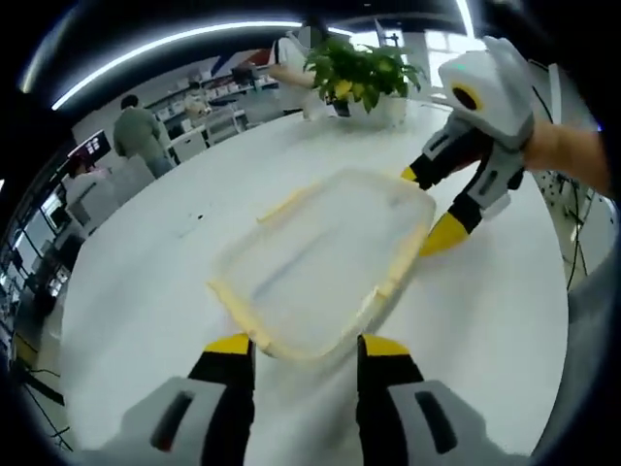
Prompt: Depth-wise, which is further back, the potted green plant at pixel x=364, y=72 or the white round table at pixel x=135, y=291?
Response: potted green plant

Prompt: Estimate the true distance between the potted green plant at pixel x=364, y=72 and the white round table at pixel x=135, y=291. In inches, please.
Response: 28.0

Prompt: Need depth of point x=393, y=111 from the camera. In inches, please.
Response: 19.0

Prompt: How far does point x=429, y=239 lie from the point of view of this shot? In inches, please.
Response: 6.1

